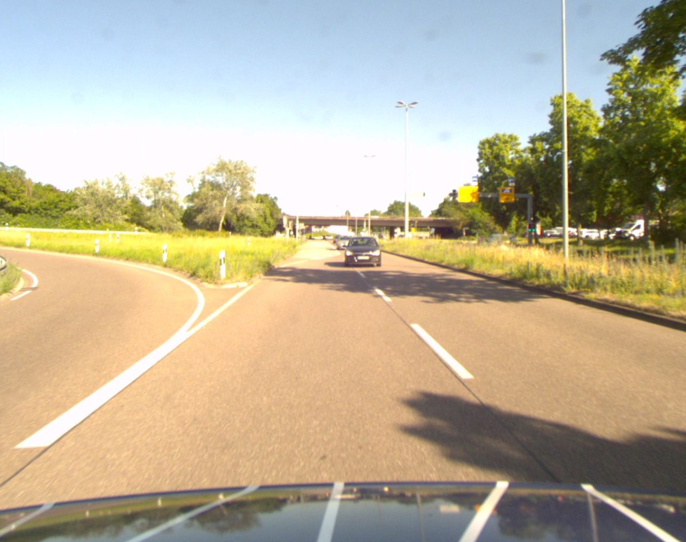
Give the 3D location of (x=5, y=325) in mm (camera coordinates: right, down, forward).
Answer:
(-7080, 1113, 10213)

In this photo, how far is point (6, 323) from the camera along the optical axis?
10519 millimetres

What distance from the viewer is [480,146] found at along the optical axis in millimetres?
69013

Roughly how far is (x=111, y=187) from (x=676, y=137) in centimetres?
7352

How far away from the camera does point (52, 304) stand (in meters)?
13.3

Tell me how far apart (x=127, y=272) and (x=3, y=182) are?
62000 millimetres

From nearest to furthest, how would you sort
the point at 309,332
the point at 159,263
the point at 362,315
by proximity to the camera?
the point at 309,332, the point at 362,315, the point at 159,263

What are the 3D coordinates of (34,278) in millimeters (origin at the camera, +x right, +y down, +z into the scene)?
(-13272, 283, 20819)

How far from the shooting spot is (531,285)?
1282 centimetres

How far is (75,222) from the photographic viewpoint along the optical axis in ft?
236

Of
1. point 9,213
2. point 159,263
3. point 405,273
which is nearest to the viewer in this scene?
point 405,273

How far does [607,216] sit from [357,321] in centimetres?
5506

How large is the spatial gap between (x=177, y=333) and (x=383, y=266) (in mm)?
16003

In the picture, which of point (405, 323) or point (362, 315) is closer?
point (405, 323)

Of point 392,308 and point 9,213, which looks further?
point 9,213

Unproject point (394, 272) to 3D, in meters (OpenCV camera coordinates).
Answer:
(2.15, 0.01, 20.23)

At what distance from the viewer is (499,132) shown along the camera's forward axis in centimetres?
6786

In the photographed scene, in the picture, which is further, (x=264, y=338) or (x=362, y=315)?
(x=362, y=315)

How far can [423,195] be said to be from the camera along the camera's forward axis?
50.5m

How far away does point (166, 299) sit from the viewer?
13409 mm

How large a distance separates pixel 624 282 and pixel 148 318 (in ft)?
34.1

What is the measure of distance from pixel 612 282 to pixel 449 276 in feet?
23.2

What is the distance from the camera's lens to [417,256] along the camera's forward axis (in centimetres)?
2874
